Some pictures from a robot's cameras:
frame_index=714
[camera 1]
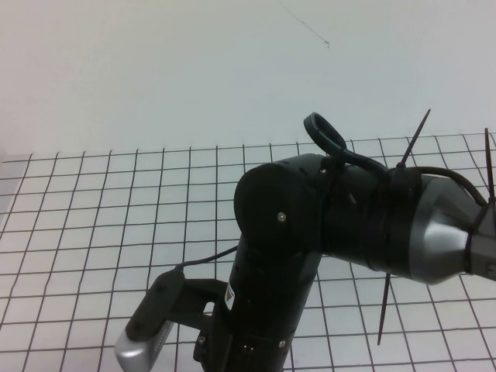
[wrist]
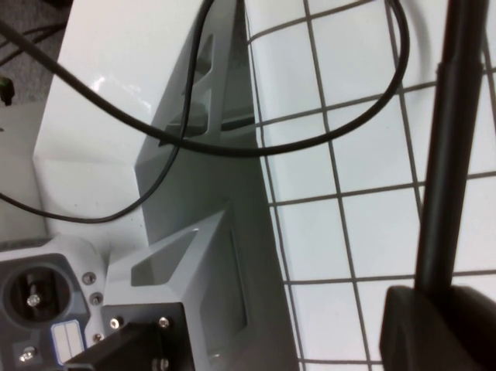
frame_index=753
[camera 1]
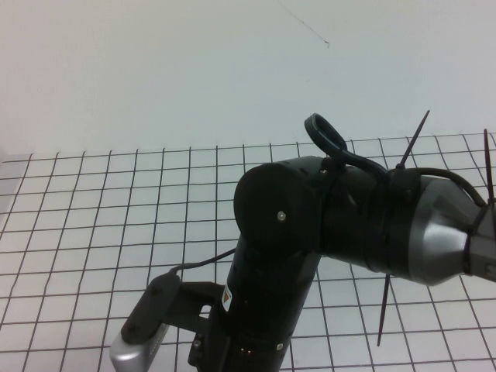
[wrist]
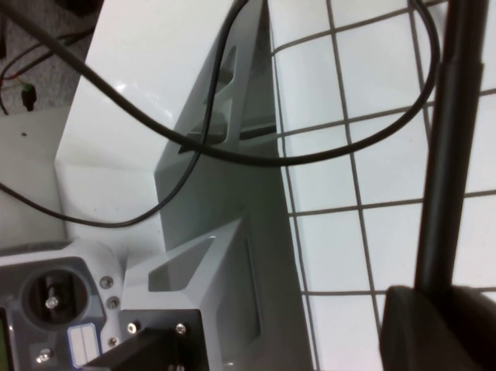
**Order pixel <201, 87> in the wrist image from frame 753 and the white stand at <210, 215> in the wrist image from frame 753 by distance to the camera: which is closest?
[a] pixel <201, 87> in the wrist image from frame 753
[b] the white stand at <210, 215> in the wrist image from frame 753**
[a]

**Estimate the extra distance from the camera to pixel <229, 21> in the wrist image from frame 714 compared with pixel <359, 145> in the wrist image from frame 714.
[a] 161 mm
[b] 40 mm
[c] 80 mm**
[c]

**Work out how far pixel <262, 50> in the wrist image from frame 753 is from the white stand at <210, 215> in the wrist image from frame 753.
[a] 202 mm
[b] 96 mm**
[a]

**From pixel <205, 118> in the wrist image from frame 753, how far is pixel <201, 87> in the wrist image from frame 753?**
26 mm

